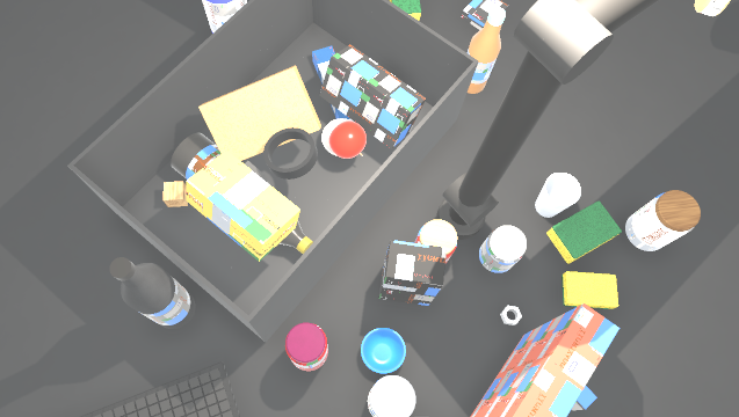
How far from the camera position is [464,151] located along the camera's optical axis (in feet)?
4.140

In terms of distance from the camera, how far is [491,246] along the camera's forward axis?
109.8cm

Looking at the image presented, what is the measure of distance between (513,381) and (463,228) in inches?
12.68

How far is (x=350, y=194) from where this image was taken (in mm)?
1213

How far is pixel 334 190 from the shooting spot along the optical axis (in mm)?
1214

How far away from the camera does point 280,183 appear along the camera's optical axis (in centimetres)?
121.4

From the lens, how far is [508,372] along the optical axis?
1.027m

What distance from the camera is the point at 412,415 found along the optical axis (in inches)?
42.40

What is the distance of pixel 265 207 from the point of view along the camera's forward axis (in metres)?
0.979

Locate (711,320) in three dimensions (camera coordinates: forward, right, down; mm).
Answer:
(1163, 648, 212)

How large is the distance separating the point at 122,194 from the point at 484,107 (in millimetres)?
760

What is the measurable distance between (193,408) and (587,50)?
849 mm

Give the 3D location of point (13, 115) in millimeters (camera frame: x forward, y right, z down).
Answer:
(1241, -741, -194)

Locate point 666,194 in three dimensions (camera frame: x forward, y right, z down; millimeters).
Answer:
(1102, 535, -26)

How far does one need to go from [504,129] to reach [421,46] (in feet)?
1.310

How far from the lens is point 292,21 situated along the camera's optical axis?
4.173ft

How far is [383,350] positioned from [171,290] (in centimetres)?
39.4
